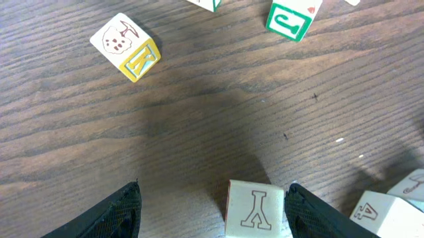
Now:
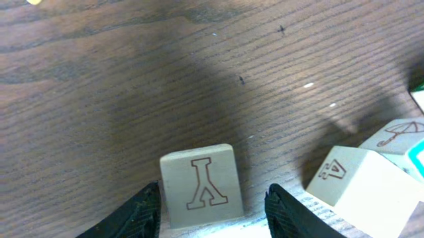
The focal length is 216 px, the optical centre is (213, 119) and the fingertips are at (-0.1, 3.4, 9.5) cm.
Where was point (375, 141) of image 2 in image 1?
[402, 188]
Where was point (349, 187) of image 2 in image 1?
[382, 227]
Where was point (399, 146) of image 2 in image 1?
[422, 194]
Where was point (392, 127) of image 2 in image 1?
[415, 176]
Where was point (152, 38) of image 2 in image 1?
[216, 104]
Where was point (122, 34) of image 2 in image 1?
[194, 102]
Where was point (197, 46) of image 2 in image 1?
[250, 110]
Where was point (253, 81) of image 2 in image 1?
[294, 137]
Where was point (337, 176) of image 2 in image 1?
[370, 217]
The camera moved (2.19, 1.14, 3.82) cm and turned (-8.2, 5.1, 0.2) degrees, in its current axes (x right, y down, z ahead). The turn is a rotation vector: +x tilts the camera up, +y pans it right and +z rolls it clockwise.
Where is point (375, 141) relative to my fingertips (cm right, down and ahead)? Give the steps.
Match in image 1: (402, 188)
Lens distortion: small
With the camera's turn undone = (402, 188) rotated by (8.2, -5.1, -0.2) degrees = (365, 151)
Parallax in x = 365 - 375 = -10 px
Pixels from centre = 365 - 213 = 152 px
Depth = (focal length * move right - pixels from centre * move ahead) / parallax = (216 * 2.19 - 152 * 3.82) / (-10) = (473.04 - 580.64) / (-10) = -107.6 / (-10) = 10.8 cm
Right of the camera = (x - centre x) * depth / focal length = (375 - 213) * 10.8 / 216 = 8.1 cm
Down from the camera = (y - centre y) * depth / focal length = (141 - 119) * 10.8 / 216 = 1.1 cm
Offset = (right, down, depth) - fingertips = (8.1, 1.1, 10.8) - (-0.1, 3.4, 9.5) = (8.2, -2.3, 1.3) cm
Between the fingers? no
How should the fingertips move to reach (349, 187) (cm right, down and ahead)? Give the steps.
Match in image 1: (382, 227)
Lens distortion: small
With the camera's turn undone = (382, 227) rotated by (8.2, -5.1, -0.2) degrees = (345, 185)
Parallax in x = 345 - 349 = -4 px, too small to triangulate
Depth: about 9.0 cm
Right of the camera = (x - centre x) * depth / focal length = (349 - 213) * 9.0 / 216 = 5.7 cm
Down from the camera = (y - centre y) * depth / focal length = (187 - 119) * 9.0 / 216 = 2.8 cm
Offset = (right, down, depth) - fingertips = (5.7, 2.8, 9.0) - (-0.1, 3.4, 9.5) = (5.8, -0.6, -0.5) cm
Between the fingers? no
